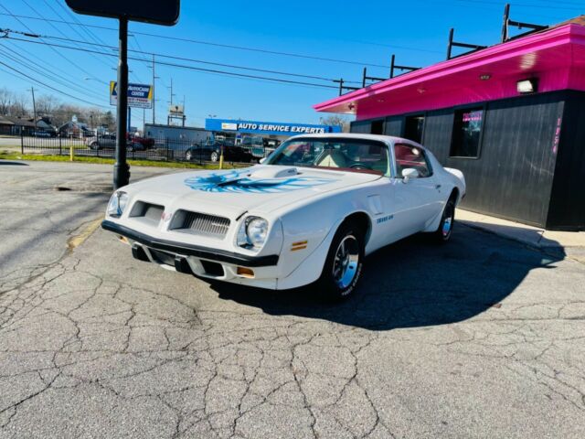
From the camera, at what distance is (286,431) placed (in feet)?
6.86

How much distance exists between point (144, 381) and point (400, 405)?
1421mm

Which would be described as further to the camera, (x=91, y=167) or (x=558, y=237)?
(x=91, y=167)

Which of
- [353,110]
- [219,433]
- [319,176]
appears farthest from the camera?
[353,110]

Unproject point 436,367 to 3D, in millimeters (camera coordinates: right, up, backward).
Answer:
(928, -951, -2791)

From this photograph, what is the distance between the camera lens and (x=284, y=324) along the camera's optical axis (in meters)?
3.30

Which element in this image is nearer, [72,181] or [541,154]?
[541,154]

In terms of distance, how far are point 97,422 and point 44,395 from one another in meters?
0.40

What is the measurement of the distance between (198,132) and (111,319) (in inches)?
1610

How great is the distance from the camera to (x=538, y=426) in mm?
2242

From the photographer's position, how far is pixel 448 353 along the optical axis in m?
2.98

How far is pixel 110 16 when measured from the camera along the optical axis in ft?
20.9

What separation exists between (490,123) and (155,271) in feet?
26.6

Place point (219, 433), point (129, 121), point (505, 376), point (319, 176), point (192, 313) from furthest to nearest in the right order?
point (129, 121) > point (319, 176) > point (192, 313) > point (505, 376) > point (219, 433)

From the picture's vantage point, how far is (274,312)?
3.51 metres

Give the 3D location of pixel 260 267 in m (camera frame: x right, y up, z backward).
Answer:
(-0.22, -0.33, -2.96)

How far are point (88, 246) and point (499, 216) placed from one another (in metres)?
8.02

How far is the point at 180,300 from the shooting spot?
3631 mm

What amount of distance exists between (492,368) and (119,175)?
18.7 feet

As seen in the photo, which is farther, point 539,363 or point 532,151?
point 532,151

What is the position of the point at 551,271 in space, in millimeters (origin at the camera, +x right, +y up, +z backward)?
(3185, -635, -5324)

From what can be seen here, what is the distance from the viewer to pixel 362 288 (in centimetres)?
420

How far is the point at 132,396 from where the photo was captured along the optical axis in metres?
2.29
